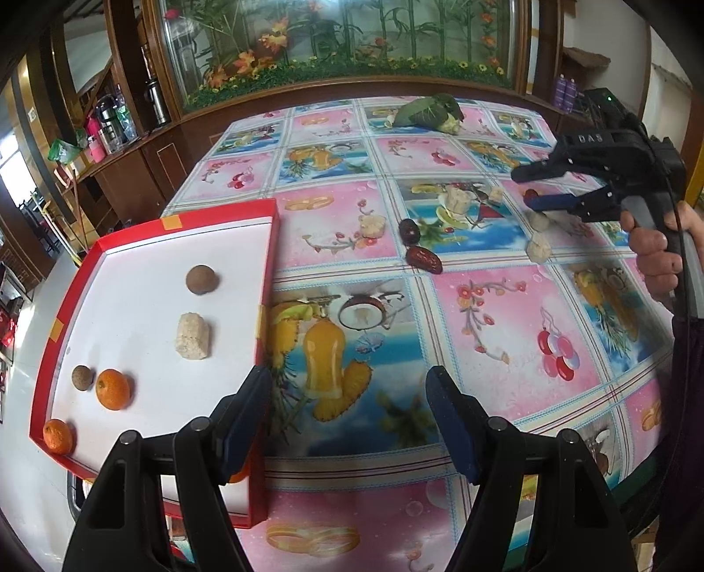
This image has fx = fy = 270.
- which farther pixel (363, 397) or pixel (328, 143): Pixel (328, 143)
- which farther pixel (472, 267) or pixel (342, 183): Pixel (342, 183)
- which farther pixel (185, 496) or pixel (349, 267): Pixel (349, 267)
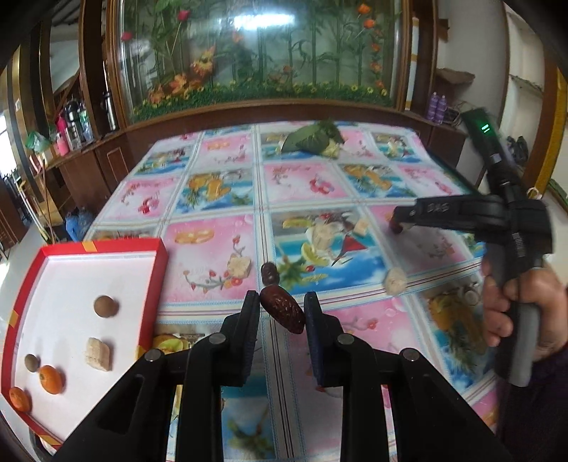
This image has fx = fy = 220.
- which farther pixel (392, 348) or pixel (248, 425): Pixel (392, 348)
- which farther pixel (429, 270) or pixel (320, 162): Pixel (320, 162)
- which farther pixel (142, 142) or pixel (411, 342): Pixel (142, 142)
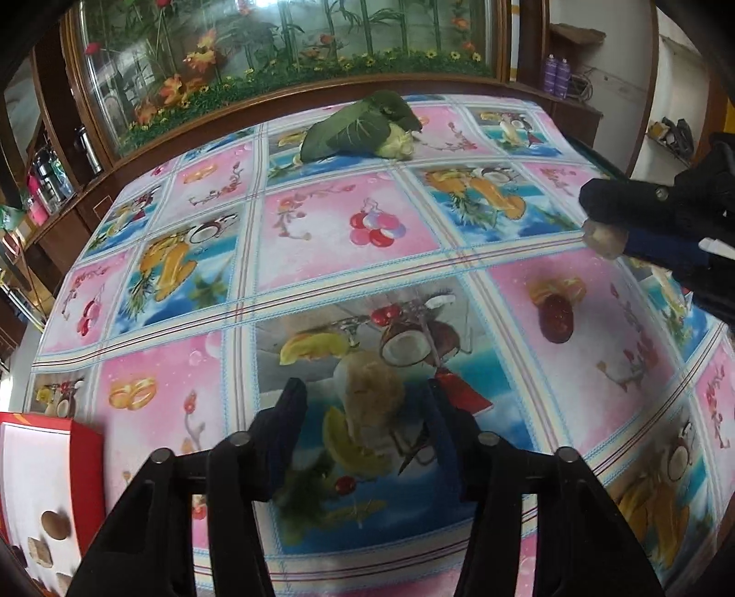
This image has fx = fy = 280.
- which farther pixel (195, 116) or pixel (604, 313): Pixel (195, 116)
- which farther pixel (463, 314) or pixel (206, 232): Pixel (206, 232)
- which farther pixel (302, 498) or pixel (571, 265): Pixel (571, 265)
